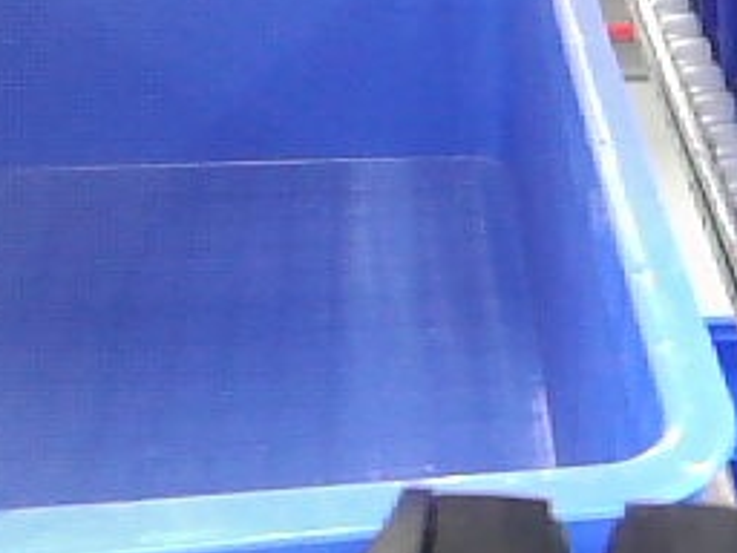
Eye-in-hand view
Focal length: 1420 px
(1) I need to know which is nearer the camera, point 519,96 or point 724,266.
Solution: Point 519,96.
(2) Checking: how far is point 608,122 from my camera right now? Don't use digits.
Solution: Sixteen inches.
(3) what's the real distance point 519,96 to point 724,266
Don't use digits.
Solution: Six inches.
(4) What's the distance to point 223,191 from the camera position? Don't use digits.
Solution: Twenty-six inches.
(5) Point 726,217 vs point 499,416: is the first one farther from the camera?
Solution: Yes.
(6) depth from camera for point 159,378
Don't use digits.
Solution: Twenty-two inches.
